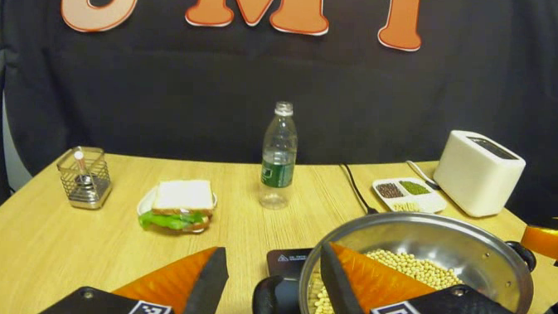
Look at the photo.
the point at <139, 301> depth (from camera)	75 mm
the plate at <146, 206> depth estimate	429 mm
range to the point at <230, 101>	659 mm
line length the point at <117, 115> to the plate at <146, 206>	403 mm
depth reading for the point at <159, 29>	550 mm
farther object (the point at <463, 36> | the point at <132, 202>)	the point at <463, 36>
